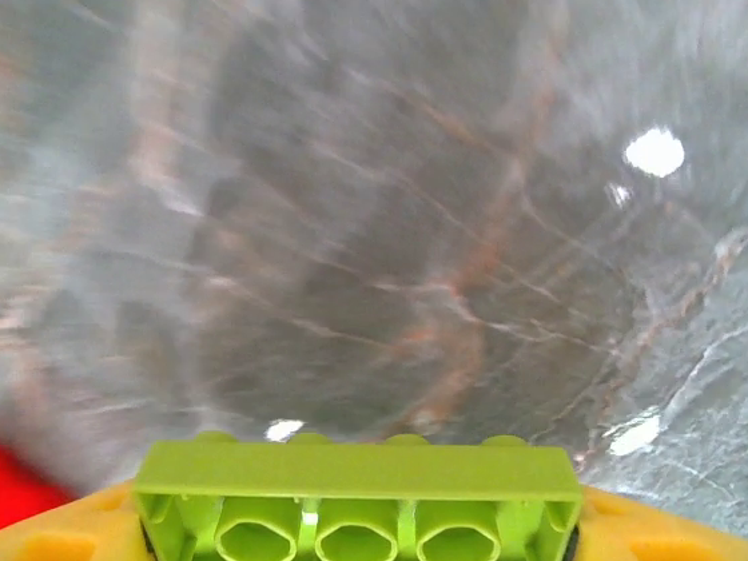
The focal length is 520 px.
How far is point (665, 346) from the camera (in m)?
0.09
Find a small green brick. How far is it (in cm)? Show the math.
Position in the image: (400, 526)
Edges: (142, 518), (571, 529)
Apparent span = √((571 − 142)² + (529 − 518)²) = 429 px
True span ≈ 6.4 cm
Distance = focal length × true span ÷ apparent span = 520 × 6.4 ÷ 429 = 7.8 cm
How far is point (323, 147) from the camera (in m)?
0.08
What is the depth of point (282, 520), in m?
0.08
